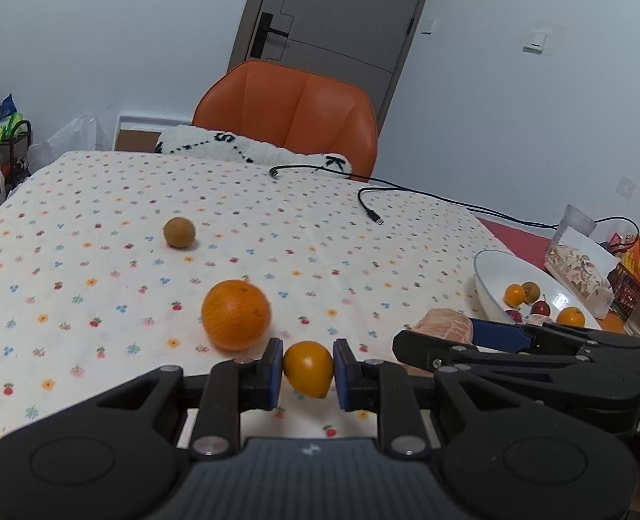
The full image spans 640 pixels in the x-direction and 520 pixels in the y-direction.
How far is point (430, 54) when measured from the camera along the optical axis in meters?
1.40

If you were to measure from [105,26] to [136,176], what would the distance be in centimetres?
142.0

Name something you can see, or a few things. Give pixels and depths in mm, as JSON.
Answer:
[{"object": "small orange kumquat", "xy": [308, 368], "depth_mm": 130}, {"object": "large orange", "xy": [236, 314], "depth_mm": 177}, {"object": "tissue pack", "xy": [579, 272], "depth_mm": 447}, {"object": "brown longan", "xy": [179, 233], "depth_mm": 253}, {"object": "plate", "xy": [491, 272], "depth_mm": 352}]

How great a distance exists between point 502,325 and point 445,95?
1.44 meters

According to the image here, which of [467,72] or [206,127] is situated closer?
[206,127]

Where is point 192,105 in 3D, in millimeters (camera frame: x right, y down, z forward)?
(-610, -750, 1428)

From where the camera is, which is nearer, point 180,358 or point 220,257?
point 180,358

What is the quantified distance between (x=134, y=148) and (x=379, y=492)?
1662 millimetres

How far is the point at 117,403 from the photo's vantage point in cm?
7.3

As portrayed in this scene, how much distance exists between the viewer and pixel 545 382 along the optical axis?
0.10 m

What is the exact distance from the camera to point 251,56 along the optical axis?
4.494 feet

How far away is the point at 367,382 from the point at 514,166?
118.3cm

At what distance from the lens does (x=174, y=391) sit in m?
0.08

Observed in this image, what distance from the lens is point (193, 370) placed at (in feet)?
0.56

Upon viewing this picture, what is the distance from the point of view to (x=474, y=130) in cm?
117.4

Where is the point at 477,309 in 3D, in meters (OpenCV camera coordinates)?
(0.164, 0.051, 0.322)

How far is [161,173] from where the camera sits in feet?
1.23
